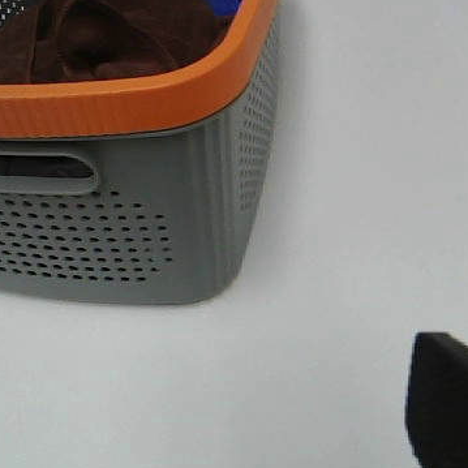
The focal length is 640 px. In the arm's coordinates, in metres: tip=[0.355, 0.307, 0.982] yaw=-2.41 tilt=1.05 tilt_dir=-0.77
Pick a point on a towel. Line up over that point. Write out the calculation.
Towel: at (103, 11)
Going straight down, the gripper lands: below the image
Error right in the image ≈ -0.075 m
Error up in the image ≈ 0.349 m
Image right, in the arm's axes = (cos(yaw), sin(yaw)) = (cos(-2.41), sin(-2.41)) = (-0.744, -0.668)
Image up, in the arm's axes = (-sin(yaw), cos(yaw)) = (0.668, -0.744)
Move = error right × image right + error up × image up = -0.075 × (-0.744, -0.668) + 0.349 × (0.668, -0.744) = (0.289, -0.210) m
New position = tip + move = (0.355, 0.307) + (0.289, -0.210) = (0.644, 0.097) m
Distance to move = √(0.289² + (-0.210)²) = 0.357 m
Lined up before moving (within 0.02 m)? 0.357 ≥ 0.02, so no
